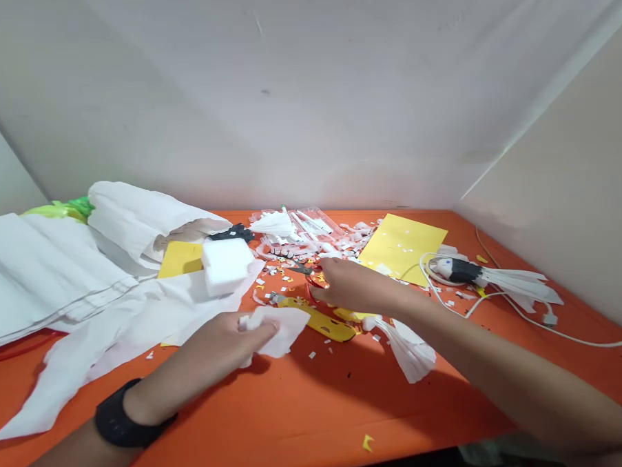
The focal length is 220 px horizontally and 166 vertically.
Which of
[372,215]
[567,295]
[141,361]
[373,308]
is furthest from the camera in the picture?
[372,215]

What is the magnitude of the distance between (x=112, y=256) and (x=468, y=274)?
640 mm

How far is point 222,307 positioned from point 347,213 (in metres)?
0.55

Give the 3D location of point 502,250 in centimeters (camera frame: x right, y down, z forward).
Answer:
(48.4, 5.5, 54.7)

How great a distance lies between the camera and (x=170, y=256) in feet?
1.25

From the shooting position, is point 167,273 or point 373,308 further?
point 167,273

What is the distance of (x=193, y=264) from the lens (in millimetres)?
393

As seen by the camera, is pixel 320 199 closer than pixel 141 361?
No

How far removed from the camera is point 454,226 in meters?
0.63

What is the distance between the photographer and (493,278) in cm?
40.9

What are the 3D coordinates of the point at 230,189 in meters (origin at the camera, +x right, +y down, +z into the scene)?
(-0.211, -0.153, 0.568)

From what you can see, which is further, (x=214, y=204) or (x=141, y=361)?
(x=214, y=204)

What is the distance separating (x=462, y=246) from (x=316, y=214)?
0.40 metres

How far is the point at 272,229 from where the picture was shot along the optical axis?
1.627 feet

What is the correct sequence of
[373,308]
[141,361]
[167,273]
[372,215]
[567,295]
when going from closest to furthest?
[373,308] → [141,361] → [167,273] → [567,295] → [372,215]

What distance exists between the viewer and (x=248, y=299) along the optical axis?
36.5 cm

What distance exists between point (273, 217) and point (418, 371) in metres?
0.45

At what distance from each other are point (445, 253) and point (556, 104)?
738 millimetres

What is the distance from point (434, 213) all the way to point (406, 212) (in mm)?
87

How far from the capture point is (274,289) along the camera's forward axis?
0.39 meters

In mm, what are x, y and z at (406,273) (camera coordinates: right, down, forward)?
(197, 108, 447)

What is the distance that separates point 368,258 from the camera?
477 millimetres

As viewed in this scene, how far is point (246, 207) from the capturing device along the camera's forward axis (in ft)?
2.04
